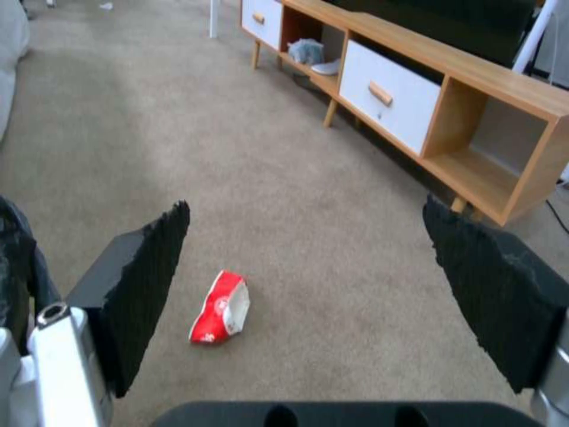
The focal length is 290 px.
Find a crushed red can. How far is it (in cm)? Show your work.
Pixel: (220, 321)
Edges: (203, 303), (244, 322)
Apparent size = √((244 − 203)² + (322 − 303)²) = 45 px
Physical size ≈ 10.2 cm
Depth = focal length × physical size / apparent size = 290 × 10.2 / 45 = 65.7 cm
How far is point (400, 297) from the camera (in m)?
0.798
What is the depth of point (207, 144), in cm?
120.1
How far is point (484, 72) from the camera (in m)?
0.916
